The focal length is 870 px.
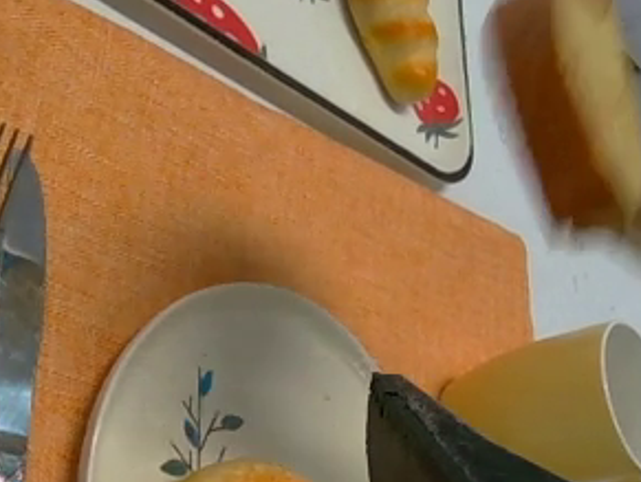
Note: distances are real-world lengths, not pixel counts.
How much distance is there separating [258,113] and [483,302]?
0.20 metres

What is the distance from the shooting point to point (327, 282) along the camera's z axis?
0.45 m

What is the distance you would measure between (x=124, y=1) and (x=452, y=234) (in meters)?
0.25

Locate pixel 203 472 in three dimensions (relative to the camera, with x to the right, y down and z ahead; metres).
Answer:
(-0.043, 0.086, 0.313)

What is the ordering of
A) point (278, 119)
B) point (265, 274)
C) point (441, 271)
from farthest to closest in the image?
point (441, 271), point (278, 119), point (265, 274)

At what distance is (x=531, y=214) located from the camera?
680mm

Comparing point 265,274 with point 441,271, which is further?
point 441,271

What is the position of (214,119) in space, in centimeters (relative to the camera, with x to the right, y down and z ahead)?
(-5.1, -5.7, 40.9)

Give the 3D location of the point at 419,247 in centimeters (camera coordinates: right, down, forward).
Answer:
(5.6, 0.4, 51.7)

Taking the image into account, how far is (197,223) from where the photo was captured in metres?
0.38

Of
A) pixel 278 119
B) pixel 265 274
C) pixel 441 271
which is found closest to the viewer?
pixel 265 274

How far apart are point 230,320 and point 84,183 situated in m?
0.09

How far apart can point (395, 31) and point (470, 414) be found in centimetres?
23.3

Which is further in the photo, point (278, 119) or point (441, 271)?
point (441, 271)

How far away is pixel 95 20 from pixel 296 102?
5.65 inches

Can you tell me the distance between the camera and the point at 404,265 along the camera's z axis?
0.50m

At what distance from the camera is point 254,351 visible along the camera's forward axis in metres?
0.38

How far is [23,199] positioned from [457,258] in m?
0.30

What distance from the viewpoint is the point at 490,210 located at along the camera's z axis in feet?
2.07

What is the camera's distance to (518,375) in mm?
463

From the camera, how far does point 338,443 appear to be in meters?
0.41

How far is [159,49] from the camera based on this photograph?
39.2 cm
